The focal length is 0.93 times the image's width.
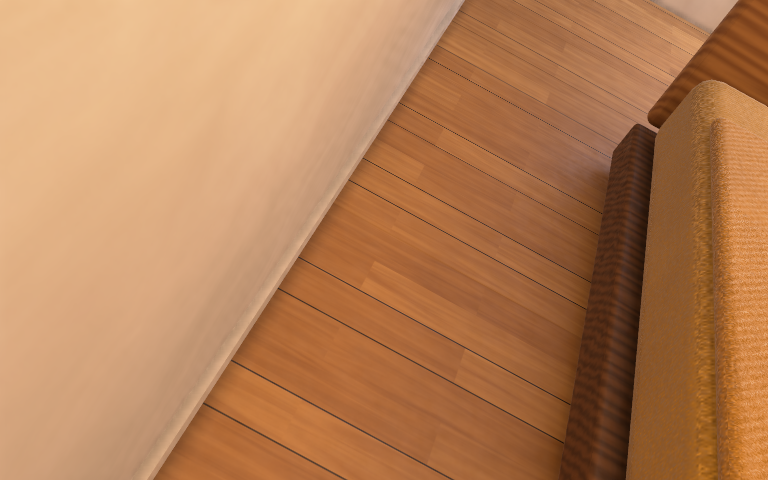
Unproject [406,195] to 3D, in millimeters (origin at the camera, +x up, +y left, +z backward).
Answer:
(143, -72, -2313)

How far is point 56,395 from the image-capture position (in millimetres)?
646

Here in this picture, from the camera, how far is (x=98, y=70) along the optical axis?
40.8 cm

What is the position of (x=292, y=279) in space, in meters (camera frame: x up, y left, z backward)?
(-0.105, 0.244, -1.918)

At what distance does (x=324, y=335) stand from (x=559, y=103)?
5.715 feet

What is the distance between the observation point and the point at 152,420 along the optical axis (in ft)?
4.030

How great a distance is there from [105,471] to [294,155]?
56.7 cm

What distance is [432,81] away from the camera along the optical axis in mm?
2818

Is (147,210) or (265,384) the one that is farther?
(265,384)

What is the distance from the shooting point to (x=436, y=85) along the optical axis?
9.219 feet

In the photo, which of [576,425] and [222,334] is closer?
[222,334]

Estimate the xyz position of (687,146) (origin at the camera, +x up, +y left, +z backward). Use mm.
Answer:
(289, -939, -2226)

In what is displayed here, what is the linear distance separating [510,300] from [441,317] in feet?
0.878

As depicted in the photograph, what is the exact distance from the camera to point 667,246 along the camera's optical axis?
6.460ft

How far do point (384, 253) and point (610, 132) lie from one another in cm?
145.6

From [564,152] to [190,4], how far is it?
8.218 ft

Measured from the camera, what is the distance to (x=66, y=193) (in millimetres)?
451

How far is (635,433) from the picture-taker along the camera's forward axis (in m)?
1.596

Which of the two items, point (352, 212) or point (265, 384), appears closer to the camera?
point (265, 384)

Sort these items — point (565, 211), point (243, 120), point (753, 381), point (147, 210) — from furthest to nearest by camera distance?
point (565, 211), point (753, 381), point (243, 120), point (147, 210)

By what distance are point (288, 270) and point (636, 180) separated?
1277 mm

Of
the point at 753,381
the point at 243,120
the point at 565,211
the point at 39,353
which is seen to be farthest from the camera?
the point at 565,211

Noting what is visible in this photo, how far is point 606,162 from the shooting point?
2901 mm
